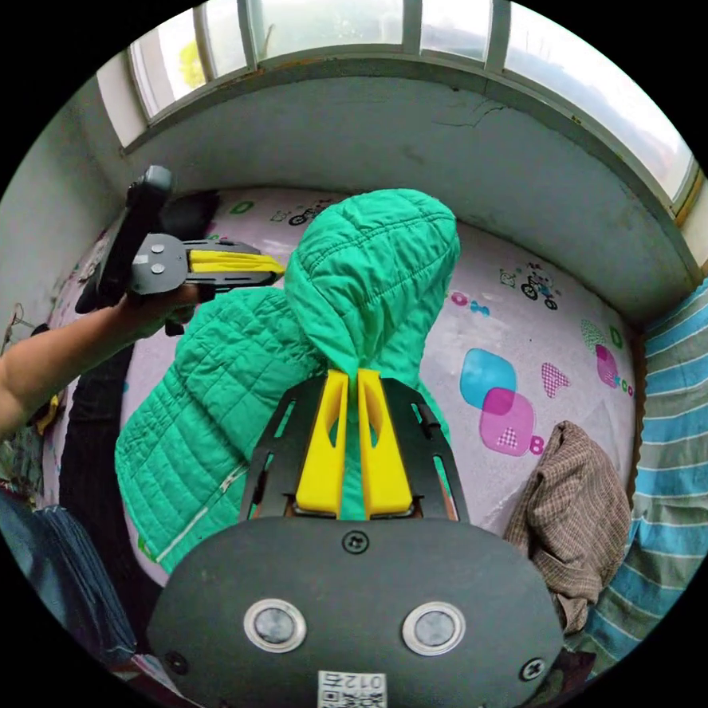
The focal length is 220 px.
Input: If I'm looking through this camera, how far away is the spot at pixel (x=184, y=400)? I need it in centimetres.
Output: about 29.1 cm
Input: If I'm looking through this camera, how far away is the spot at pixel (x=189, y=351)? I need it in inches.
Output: about 11.1 in
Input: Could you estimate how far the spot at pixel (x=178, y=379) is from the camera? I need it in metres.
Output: about 0.302 m
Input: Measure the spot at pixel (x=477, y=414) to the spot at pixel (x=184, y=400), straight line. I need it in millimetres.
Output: about 460 mm
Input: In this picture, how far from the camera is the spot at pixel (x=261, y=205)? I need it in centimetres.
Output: about 53.6 cm
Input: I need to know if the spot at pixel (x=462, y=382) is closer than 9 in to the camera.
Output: no
